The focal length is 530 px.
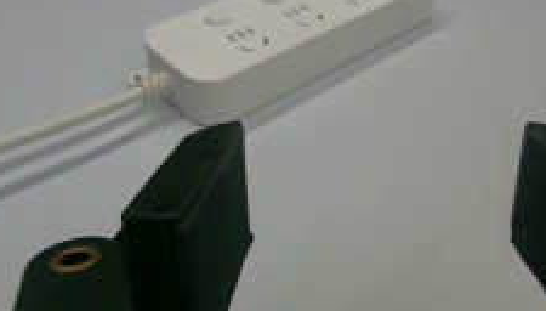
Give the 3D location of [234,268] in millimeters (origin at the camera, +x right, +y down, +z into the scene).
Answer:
(-7, 21, 100)

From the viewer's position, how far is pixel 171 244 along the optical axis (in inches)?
3.08

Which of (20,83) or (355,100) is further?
(20,83)

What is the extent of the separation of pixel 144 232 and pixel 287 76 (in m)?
0.243

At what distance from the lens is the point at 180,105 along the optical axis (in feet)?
1.008

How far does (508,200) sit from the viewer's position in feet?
0.836

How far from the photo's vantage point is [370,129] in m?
0.298

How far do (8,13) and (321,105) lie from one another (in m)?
0.238

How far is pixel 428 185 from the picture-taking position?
265 millimetres

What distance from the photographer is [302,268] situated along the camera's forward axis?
23.3cm

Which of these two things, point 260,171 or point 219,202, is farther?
point 260,171

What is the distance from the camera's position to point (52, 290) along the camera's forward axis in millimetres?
71

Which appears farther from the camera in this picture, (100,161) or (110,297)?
(100,161)

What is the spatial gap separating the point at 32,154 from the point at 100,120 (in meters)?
0.039

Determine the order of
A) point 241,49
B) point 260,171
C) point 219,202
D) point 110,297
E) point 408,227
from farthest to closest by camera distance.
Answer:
point 241,49
point 260,171
point 408,227
point 219,202
point 110,297

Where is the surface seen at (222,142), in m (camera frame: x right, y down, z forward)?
(-0.009, -0.002, 0.103)

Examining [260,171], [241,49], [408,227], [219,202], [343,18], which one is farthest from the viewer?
[343,18]

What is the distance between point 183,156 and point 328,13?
0.829 ft

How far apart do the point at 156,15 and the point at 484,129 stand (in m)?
0.240

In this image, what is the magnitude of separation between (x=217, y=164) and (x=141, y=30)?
1.010ft

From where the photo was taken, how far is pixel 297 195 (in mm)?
265

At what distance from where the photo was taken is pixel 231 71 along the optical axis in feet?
0.948

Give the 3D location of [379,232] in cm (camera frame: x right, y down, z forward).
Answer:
(5.1, 3.6, 24.5)
